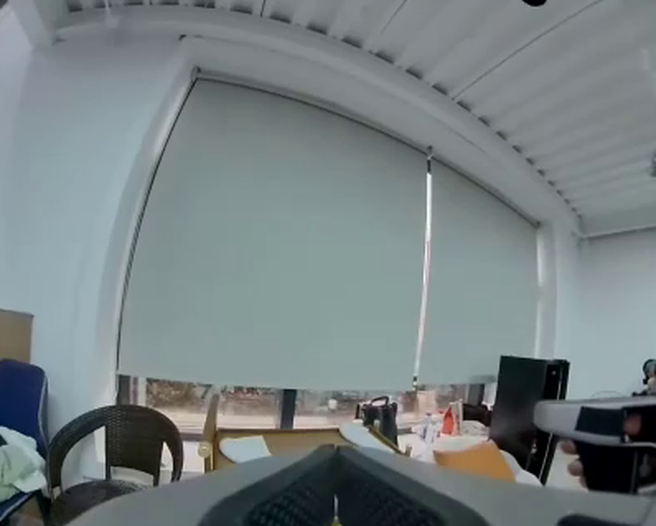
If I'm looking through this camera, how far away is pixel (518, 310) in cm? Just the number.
213.8

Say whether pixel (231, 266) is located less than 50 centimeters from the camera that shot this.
no

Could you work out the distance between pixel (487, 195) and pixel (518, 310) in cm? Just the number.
119.3

